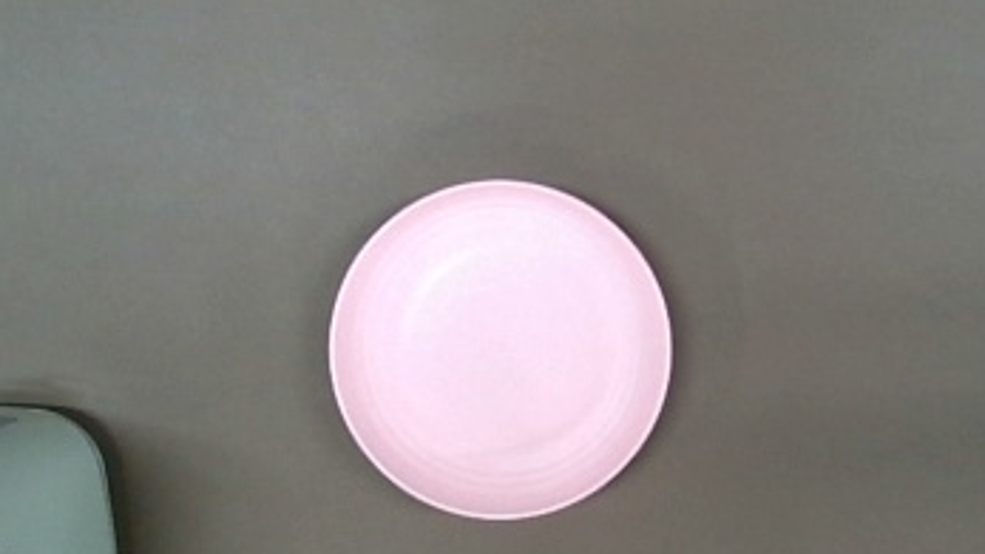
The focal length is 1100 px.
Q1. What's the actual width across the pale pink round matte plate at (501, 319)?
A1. 19.8 cm

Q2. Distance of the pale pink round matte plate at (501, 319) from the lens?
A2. 65.5 cm

